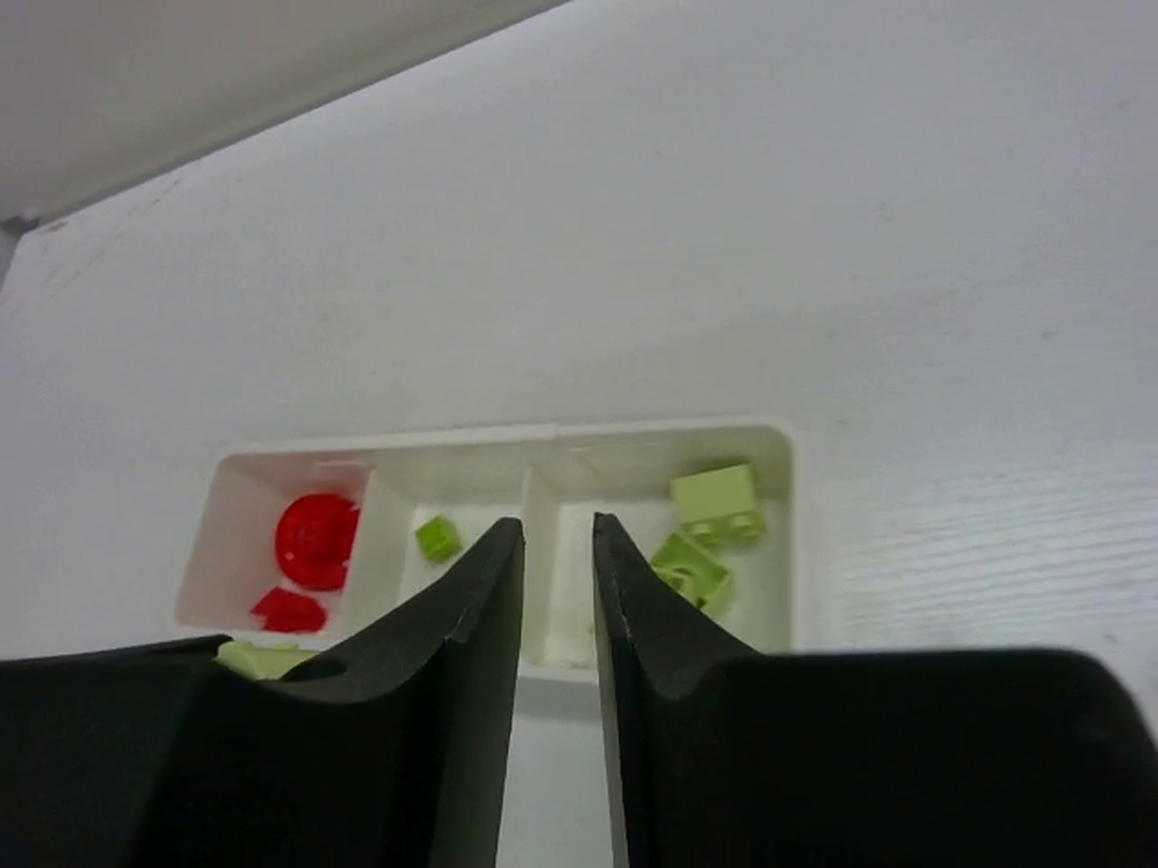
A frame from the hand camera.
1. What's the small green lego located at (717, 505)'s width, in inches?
1.2 inches
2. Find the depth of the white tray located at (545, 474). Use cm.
Estimated at 32.4 centimetres.
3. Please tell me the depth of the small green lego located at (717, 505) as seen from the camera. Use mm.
283 millimetres.
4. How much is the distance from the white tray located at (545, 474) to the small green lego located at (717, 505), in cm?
I'd say 8.2 centimetres.
